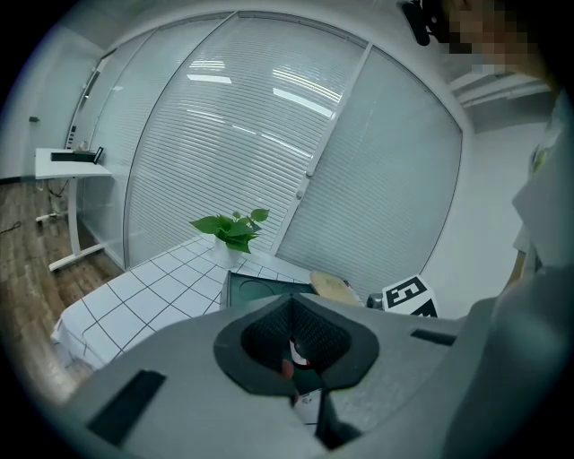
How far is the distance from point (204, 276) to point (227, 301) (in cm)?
17.3

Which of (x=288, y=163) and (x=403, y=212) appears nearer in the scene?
(x=288, y=163)

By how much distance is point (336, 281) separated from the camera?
0.59 metres

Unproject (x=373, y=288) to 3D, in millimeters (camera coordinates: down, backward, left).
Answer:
(400, -777, -566)

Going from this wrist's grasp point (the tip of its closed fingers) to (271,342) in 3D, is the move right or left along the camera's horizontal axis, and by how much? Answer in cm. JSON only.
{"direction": "left", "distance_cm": 1.9}

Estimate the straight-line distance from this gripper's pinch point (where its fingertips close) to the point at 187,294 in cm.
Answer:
29.7

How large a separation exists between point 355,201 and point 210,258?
0.70 m

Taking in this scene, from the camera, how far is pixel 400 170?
24.47 inches

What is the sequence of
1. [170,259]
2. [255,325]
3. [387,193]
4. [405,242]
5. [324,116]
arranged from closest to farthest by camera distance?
1. [255,325]
2. [170,259]
3. [324,116]
4. [387,193]
5. [405,242]

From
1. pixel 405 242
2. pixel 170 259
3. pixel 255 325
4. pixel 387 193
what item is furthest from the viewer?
pixel 405 242

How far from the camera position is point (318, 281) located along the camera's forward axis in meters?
0.53

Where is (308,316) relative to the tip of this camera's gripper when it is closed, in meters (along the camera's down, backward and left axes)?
(0.004, 0.030, -0.005)

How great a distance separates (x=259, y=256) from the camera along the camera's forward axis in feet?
1.96

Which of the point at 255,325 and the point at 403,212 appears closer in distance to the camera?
the point at 255,325

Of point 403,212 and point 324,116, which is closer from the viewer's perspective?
point 324,116

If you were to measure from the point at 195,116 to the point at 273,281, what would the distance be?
91.3 centimetres

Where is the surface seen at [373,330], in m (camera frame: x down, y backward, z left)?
(0.049, -0.049, -0.040)

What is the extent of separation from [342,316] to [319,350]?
0.093 ft

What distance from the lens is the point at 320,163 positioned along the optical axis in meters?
0.61

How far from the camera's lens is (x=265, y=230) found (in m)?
0.66

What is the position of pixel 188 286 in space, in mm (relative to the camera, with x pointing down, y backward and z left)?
(142, -273, 246)

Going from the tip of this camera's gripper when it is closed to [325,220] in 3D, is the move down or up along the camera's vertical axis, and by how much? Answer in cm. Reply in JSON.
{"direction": "up", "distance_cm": 9.7}

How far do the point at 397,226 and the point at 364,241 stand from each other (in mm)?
249

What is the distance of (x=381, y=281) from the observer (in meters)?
0.77

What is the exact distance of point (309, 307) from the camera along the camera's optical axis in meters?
0.08

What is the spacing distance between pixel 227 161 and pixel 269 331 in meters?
0.71

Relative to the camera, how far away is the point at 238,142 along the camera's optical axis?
1.884ft
